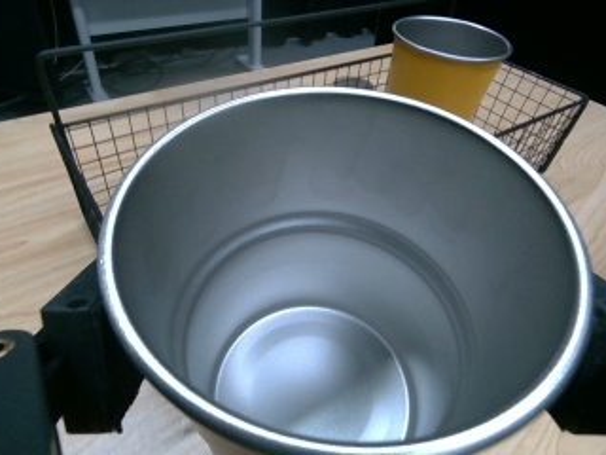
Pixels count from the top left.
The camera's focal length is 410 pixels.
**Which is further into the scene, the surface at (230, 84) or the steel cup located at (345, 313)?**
The surface at (230, 84).

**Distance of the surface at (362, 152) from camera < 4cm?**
No.

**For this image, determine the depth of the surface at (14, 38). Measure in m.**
Approximately 1.253m.

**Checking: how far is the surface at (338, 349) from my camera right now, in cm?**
Approximately 13.0cm.

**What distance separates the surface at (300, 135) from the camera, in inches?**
Approximately 3.6in.

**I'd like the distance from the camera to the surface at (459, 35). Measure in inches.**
Approximately 13.2in.

